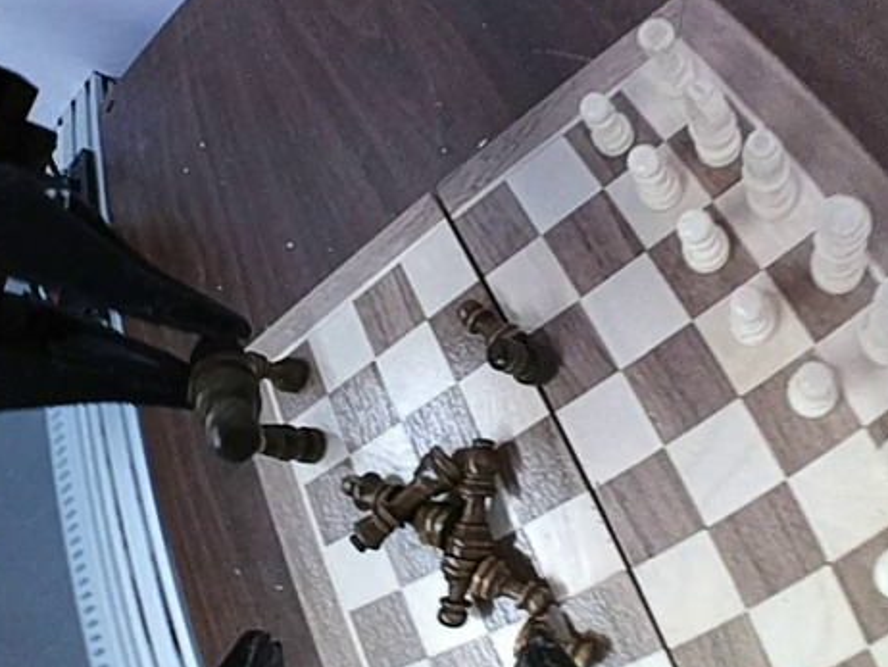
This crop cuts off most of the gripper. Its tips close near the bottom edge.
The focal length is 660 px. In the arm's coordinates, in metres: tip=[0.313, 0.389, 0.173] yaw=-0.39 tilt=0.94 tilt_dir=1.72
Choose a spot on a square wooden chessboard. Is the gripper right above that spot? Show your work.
Square wooden chessboard: at (706, 525)
Going straight down, the gripper lands at: (625, 585)
Offset right in the image ≈ 0.029 m
Offset up in the image ≈ 0.017 m
Image right, in the arm's axes = (cos(yaw), sin(yaw)) = (cos(-0.39), sin(-0.39)) = (0.925, -0.380)
Image up, in the arm's axes = (-sin(yaw), cos(yaw)) = (0.380, 0.925)
Move = offset right * image right + offset up * image up = 0.029 * (0.925, -0.380) + 0.017 * (0.380, 0.925) = (0.033, 0.005) m
Goal = tip + move = (0.313, 0.389) + (0.033, 0.005) = (0.346, 0.394) m
Length of the move = sqrt(0.033^2 + 0.005^2) = 0.033 m
Lined up (within 0.02 m)? 0.033 >= 0.02, so no
